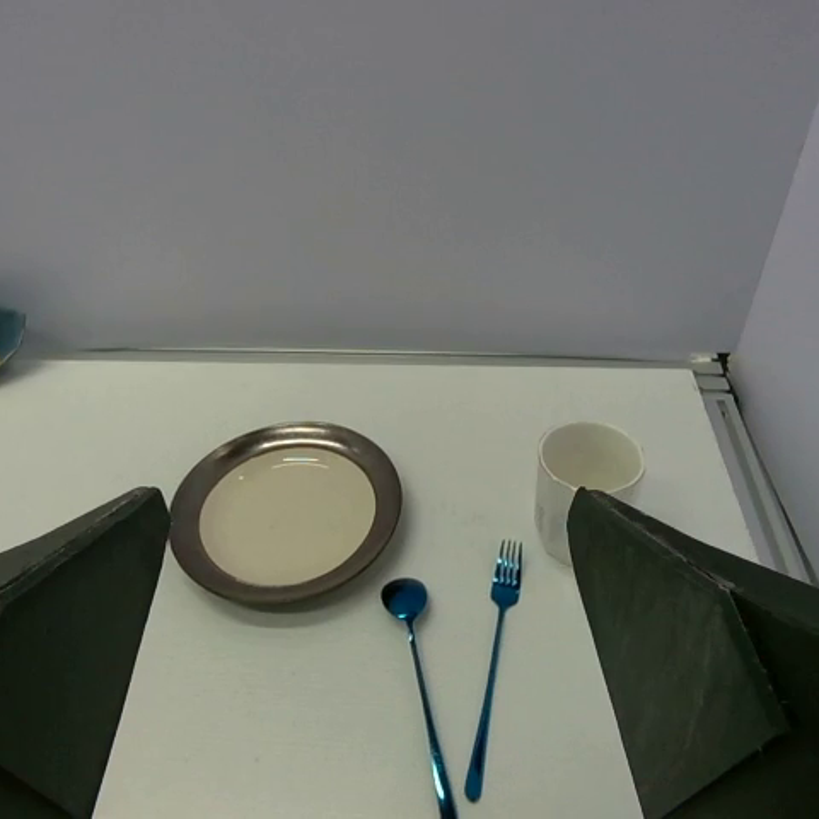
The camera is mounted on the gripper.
The camera depth at the cup near column 586, row 453 is 0.576 m.
The camera depth at the fork near column 511, row 558 is 0.594 m.
The camera depth at the plate near column 290, row 507 is 0.669 m.
Width-wise, the plate near column 290, row 507 comes in at 0.220 m.
The Euclidean distance from the cup near column 586, row 453 to the plate near column 290, row 507 measures 0.285 m.
